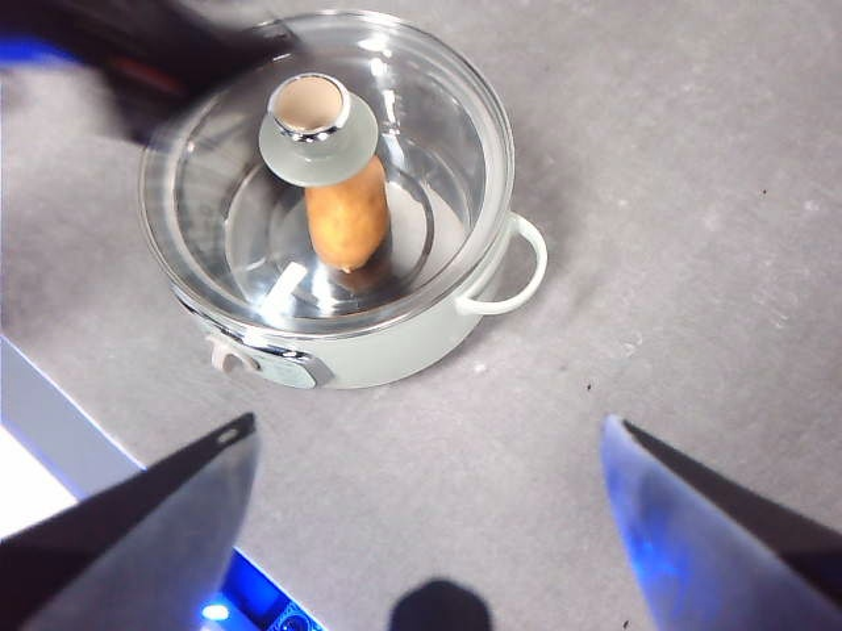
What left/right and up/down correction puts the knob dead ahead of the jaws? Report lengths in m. left by 0.066 m; up by 0.051 m
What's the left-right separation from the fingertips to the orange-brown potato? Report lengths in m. left by 0.056 m
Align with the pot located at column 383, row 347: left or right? left
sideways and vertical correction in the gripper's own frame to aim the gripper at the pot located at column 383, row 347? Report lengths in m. left by 0.030 m; down by 0.083 m
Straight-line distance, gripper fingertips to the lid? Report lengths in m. 0.340 m
